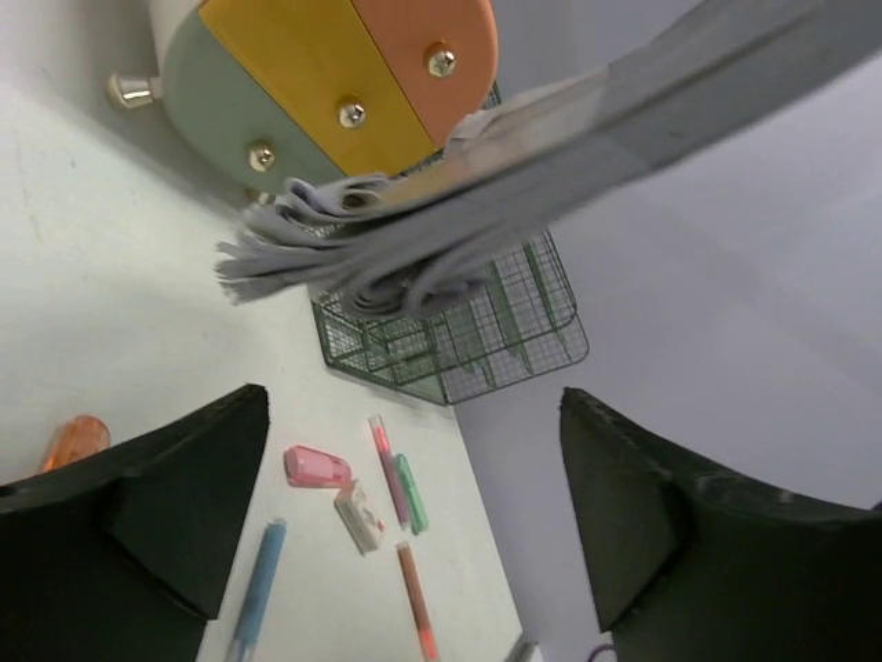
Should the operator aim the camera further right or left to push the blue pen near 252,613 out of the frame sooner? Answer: Right.
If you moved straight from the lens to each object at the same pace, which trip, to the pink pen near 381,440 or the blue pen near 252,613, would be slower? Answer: The pink pen.
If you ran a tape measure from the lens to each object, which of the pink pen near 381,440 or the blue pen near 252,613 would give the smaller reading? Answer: The blue pen.
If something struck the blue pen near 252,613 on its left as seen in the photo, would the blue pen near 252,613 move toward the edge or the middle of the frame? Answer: The middle.
